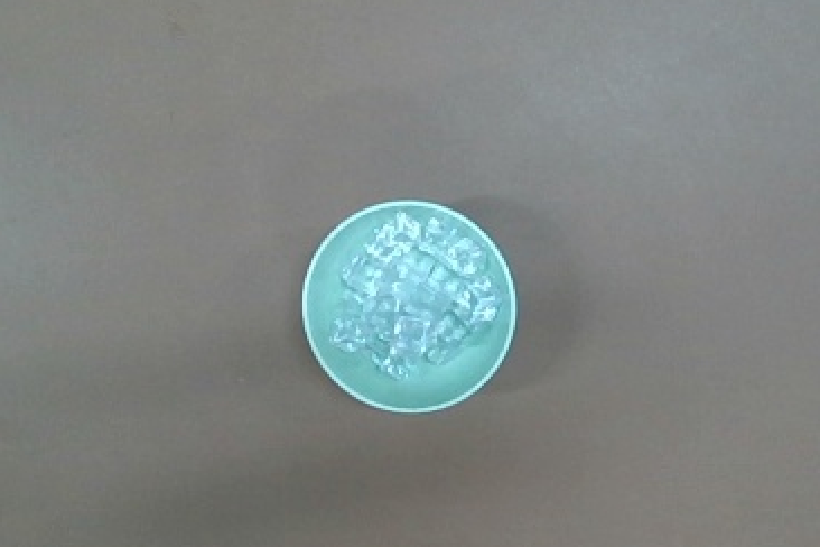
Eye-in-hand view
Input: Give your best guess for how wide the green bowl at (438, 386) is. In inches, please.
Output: approx. 5.3 inches
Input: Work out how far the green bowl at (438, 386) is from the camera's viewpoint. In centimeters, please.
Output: approx. 56.5 centimeters
